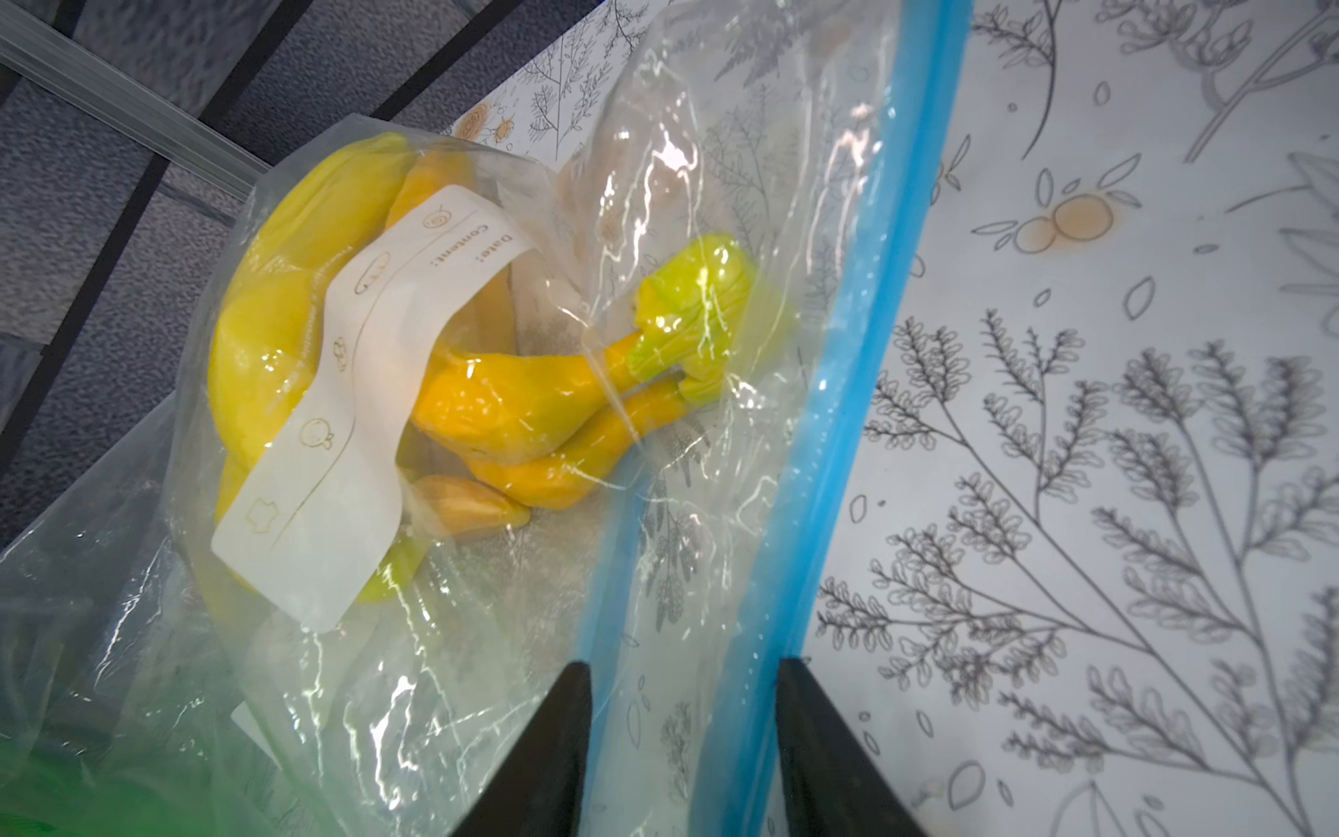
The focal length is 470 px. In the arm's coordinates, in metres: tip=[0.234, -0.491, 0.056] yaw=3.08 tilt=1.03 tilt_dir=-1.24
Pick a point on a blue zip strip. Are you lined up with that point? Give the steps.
Blue zip strip: at (732, 786)
Where the gripper would land, going straight down: (756, 673)
Offset right in the picture ≈ -0.010 m
Offset up in the picture ≈ -0.025 m
Picture right, in the arm's axes = (cos(yaw), sin(yaw)) = (cos(3.08), sin(3.08)) = (-0.998, 0.062)
Picture up, in the arm's axes = (-sin(yaw), cos(yaw)) = (-0.062, -0.998)
Move = offset right × picture right + offset up × picture up = -0.010 × (-0.998, 0.062) + (-0.025) × (-0.062, -0.998) = (0.012, 0.024) m
Target = tip + move = (0.234, -0.491) + (0.012, 0.024) = (0.246, -0.467) m
Distance to move = √(0.012² + 0.024²) = 0.027 m
Lined up (within 0.02 m)? 0.027 ≥ 0.02, so no
